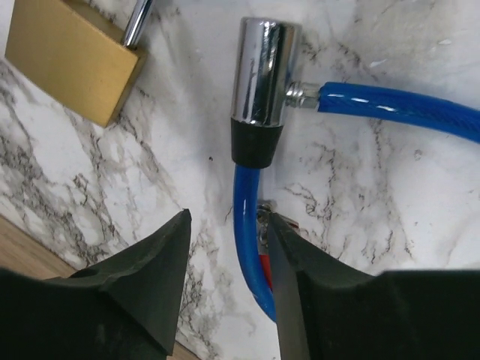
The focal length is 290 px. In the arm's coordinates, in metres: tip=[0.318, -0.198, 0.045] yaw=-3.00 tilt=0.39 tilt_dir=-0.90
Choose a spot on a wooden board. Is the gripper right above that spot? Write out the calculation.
Wooden board: at (22, 255)
Spot straight below the gripper: (242, 188)
Gap right in the image ≈ -0.181 m
Gap up in the image ≈ -0.079 m
Image right, in the arm's axes = (cos(yaw), sin(yaw)) = (cos(-3.00), sin(-3.00)) = (-0.990, -0.141)
Image up, in the arm's axes = (-sin(yaw), cos(yaw)) = (0.141, -0.990)
Move = gap right × image right + gap up × image up = -0.181 × (-0.990, -0.141) + (-0.079) × (0.141, -0.990) = (0.168, 0.104) m
New position = tip + move = (0.318, -0.198) + (0.168, 0.104) = (0.486, -0.094) m
Length of the move = √(0.168² + 0.104²) = 0.198 m
Lined up (within 0.02 m)? 0.198 ≥ 0.02, so no
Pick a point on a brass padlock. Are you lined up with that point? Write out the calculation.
Brass padlock: at (77, 56)
Spot straight below the gripper: (242, 188)
Gap right in the image ≈ -0.073 m
Gap up in the image ≈ 0.075 m
Image right, in the arm's axes = (cos(yaw), sin(yaw)) = (cos(-3.00), sin(-3.00)) = (-0.990, -0.141)
Image up, in the arm's axes = (-sin(yaw), cos(yaw)) = (0.141, -0.990)
Move = gap right × image right + gap up × image up = -0.073 × (-0.990, -0.141) + 0.075 × (0.141, -0.990) = (0.083, -0.064) m
New position = tip + move = (0.318, -0.198) + (0.083, -0.064) = (0.401, -0.262) m
Length of the move = √(0.083² + (-0.064)²) = 0.105 m
Lined up (within 0.02 m)? 0.105 ≥ 0.02, so no
